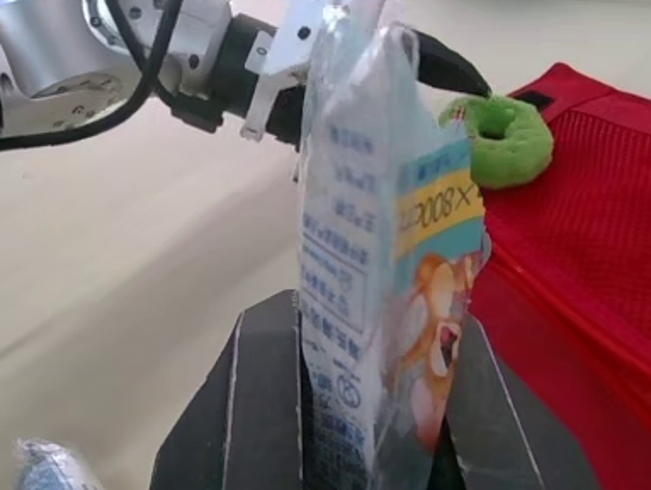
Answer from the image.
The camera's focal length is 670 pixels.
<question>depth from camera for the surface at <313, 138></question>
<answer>6.5 centimeters</answer>
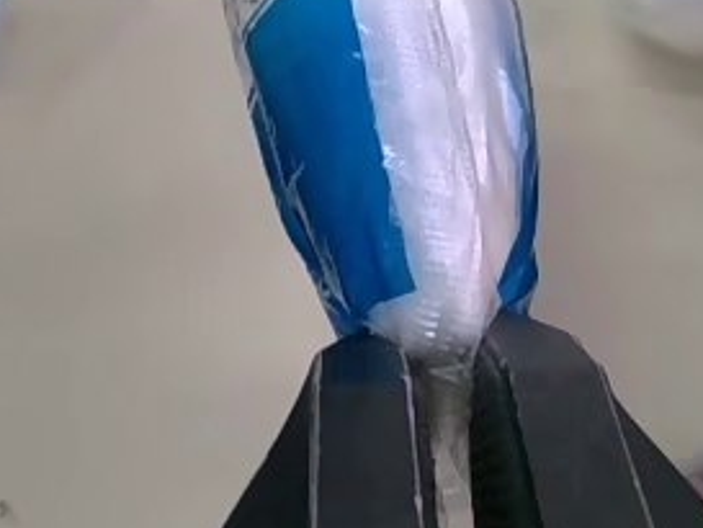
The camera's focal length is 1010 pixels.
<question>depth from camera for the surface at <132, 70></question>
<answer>19.1 centimeters</answer>
